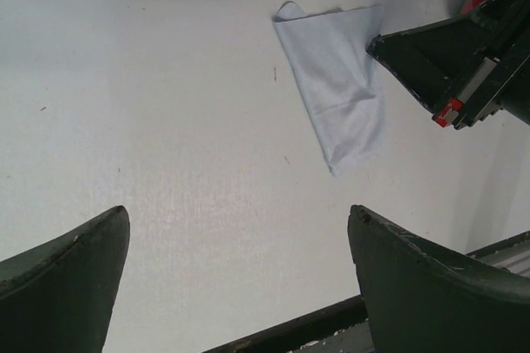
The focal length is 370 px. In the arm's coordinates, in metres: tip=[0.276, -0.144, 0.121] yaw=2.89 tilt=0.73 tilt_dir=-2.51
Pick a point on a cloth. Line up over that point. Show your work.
Cloth: at (325, 40)
Spot straight below the gripper: (154, 147)
Offset right in the picture ≈ 0.138 m
Offset up in the picture ≈ 0.064 m
Picture right, in the arm's axes = (cos(yaw), sin(yaw)) = (cos(2.89), sin(2.89)) = (-0.969, 0.249)
Picture up, in the arm's axes = (-sin(yaw), cos(yaw)) = (-0.249, -0.969)
Move = offset right × picture right + offset up × picture up = 0.138 × (-0.969, 0.249) + 0.064 × (-0.249, -0.969) = (-0.150, -0.028) m
New position = tip + move = (0.276, -0.144) + (-0.150, -0.028) = (0.126, -0.172) m
Distance to move = √((-0.150)² + (-0.028)²) = 0.153 m
Lined up to begin with (within 0.02 m)? 0.153 ≥ 0.02, so no
